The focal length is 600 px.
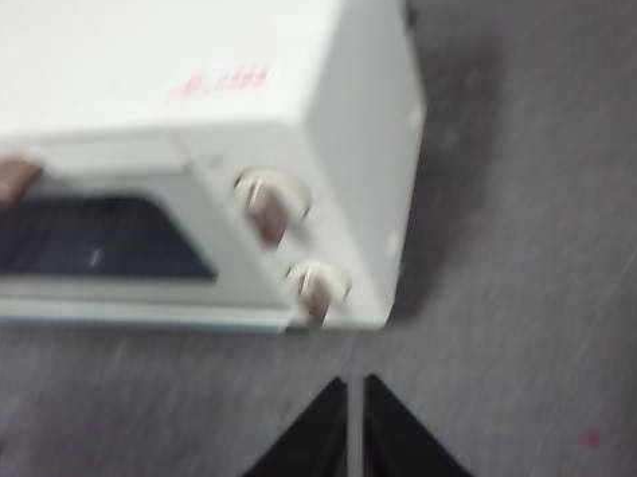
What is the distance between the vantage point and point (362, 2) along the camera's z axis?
32.1 cm

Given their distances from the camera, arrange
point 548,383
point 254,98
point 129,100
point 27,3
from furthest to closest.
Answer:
point 27,3 > point 548,383 > point 129,100 > point 254,98

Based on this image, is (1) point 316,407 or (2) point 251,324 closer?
(1) point 316,407

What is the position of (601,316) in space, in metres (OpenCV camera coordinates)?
(0.175, 0.048, 0.366)

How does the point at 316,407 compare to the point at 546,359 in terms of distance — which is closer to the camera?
the point at 316,407

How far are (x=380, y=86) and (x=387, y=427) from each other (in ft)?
0.939

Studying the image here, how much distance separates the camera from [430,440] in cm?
8.9

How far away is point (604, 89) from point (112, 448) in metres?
0.458

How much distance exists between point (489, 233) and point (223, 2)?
0.775 ft

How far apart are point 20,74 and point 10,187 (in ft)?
0.249

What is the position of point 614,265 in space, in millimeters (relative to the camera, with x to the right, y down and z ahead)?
(192, 17, 385)

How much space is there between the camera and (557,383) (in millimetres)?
349

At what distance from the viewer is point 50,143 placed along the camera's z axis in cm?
29.3

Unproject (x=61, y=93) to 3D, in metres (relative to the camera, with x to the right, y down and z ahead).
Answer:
(-0.126, -0.071, 0.308)

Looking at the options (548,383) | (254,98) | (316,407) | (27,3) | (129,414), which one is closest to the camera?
(316,407)

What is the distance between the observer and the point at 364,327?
0.411 meters

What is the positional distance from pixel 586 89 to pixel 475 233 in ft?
0.556

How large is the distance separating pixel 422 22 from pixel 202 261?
15.31 inches

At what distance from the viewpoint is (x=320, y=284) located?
0.337 meters

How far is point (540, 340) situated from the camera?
36.8 cm

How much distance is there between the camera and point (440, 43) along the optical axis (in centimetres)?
58.7

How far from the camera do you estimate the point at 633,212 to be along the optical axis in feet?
1.331

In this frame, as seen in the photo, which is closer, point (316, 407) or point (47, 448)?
point (316, 407)
